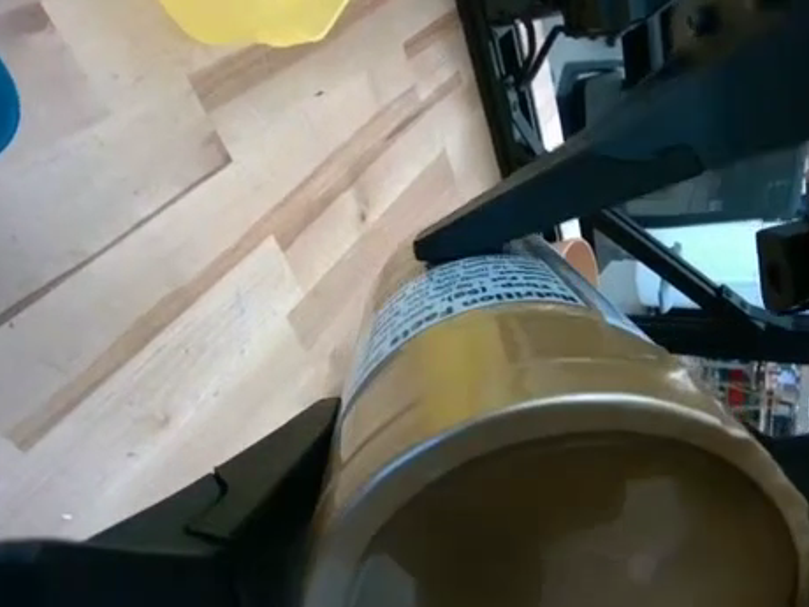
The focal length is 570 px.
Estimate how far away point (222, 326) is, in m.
0.29
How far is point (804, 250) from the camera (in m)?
0.14
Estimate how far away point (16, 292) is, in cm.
21.2
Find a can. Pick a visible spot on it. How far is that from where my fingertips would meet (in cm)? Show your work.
Where the fingertips would meet: pixel (511, 421), depth ≈ 11.0 cm
Can: pixel (556, 498), depth ≈ 6.5 cm
Forward = object depth - fingertip depth = 6.5 - 11.0 = -4.5 cm
Right of the fingertips ≈ 0.1 cm
Down from the fingertips ≈ 0.1 cm
Distance = √(forward² + right² + down²) = √((-4.5)² + 0.1² + 0.1²) = 4.5 cm
